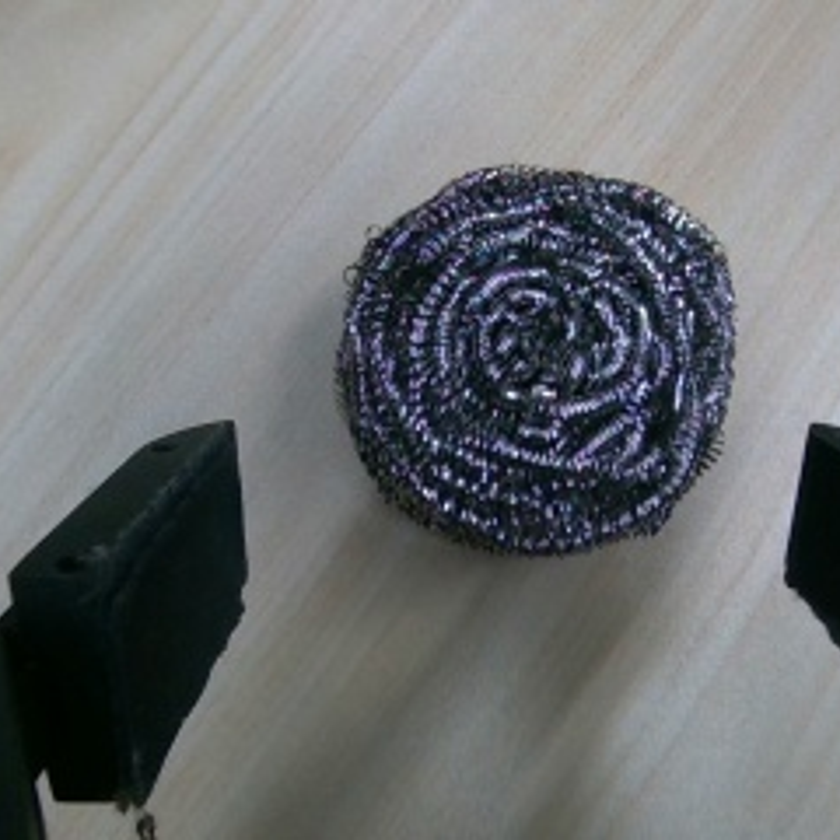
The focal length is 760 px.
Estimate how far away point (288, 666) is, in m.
0.129
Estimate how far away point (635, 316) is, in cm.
10.1
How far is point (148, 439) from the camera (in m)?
0.135
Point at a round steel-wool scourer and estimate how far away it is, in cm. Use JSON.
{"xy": [537, 351], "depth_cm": 10.0}
